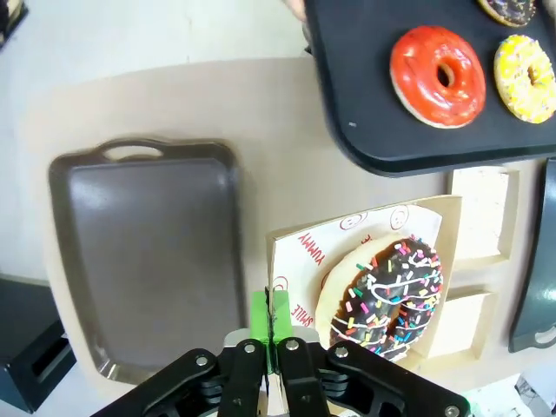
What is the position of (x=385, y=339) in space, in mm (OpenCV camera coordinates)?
(67, 78, 175)

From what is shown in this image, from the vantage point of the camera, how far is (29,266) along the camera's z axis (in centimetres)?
131.0

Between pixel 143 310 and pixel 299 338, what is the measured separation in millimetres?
404

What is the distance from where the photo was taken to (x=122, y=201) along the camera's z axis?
0.397 meters

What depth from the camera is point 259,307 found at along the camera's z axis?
0.423 feet

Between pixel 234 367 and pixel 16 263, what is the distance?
1.902m

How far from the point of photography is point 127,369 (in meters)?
0.465

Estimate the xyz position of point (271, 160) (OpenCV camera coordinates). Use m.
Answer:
(-0.007, -0.065, 0.390)

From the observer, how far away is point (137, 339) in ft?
1.473

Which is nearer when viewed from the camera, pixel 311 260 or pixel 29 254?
pixel 311 260

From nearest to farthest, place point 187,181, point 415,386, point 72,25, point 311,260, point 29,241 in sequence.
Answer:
point 415,386 → point 311,260 → point 187,181 → point 72,25 → point 29,241

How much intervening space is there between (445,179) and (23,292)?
1.789m

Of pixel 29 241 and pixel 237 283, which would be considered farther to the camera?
pixel 29 241

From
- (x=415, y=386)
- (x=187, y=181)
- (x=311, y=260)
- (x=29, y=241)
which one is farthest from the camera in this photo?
(x=29, y=241)

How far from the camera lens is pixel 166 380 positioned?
0.270 ft

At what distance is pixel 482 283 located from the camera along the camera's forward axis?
17.05 inches

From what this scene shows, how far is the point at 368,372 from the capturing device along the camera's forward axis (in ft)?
0.280

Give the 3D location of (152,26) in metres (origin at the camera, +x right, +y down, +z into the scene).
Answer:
(-0.527, -0.788, 1.097)

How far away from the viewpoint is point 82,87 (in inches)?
14.29

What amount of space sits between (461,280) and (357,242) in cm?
37.7

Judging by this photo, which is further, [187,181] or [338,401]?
[187,181]

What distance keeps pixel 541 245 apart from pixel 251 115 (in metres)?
0.533

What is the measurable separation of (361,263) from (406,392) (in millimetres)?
88
